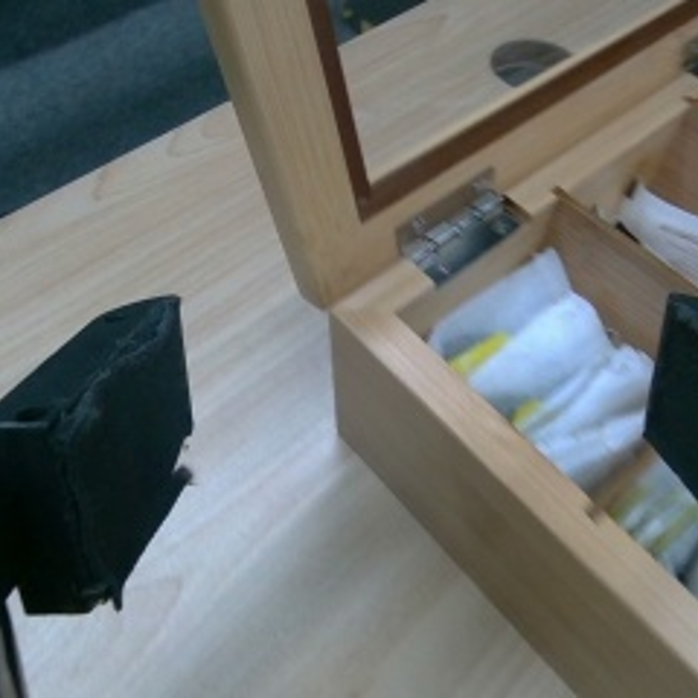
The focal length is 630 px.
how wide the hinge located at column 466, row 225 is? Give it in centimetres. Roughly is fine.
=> 2 cm.
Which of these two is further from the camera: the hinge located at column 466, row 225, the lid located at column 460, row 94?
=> The lid.
